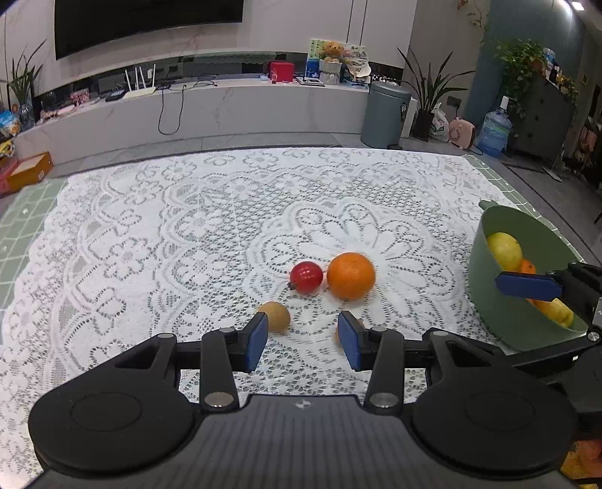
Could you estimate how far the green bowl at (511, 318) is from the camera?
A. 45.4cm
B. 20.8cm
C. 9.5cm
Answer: B. 20.8cm
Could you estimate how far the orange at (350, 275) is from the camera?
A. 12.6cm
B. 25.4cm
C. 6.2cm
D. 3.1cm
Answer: B. 25.4cm
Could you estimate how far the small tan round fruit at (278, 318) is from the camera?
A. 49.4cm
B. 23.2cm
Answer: B. 23.2cm
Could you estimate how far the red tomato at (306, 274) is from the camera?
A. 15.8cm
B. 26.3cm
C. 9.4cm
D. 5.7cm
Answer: B. 26.3cm
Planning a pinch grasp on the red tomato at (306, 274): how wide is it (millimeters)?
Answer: 30mm
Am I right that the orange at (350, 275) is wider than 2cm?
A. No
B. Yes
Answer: B. Yes
